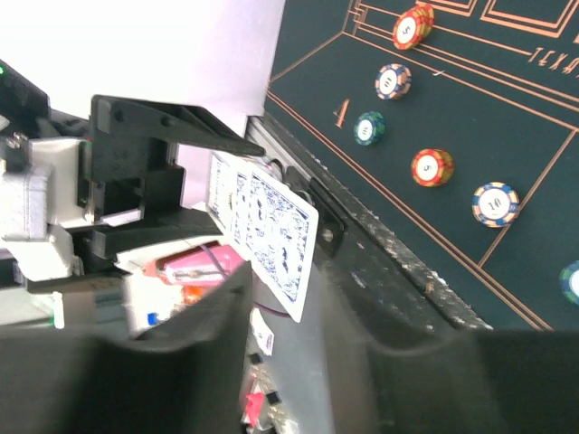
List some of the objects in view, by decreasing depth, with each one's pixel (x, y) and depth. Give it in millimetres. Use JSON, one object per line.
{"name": "blue poker chip", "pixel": [369, 127], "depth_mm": 460}
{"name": "blue poker chip", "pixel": [393, 80], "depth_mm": 414}
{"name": "blue poker chip", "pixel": [495, 204], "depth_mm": 324}

